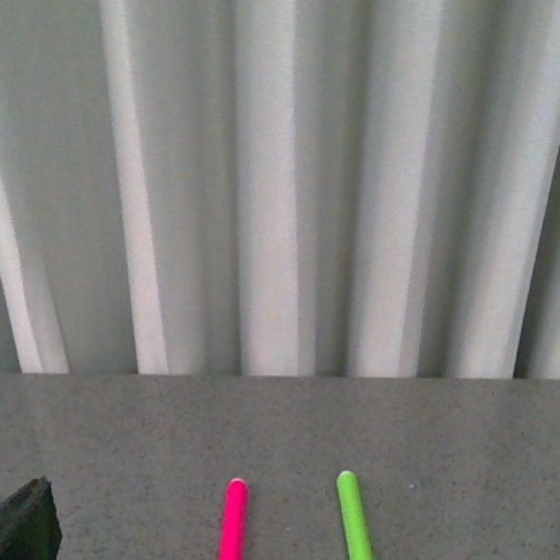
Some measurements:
distance from camera to the pink pen - 0.425 m.
EE-frame vertical error the pink pen - 0.259 m down.
the pink pen offset from gripper (L/R) - 0.027 m to the left.
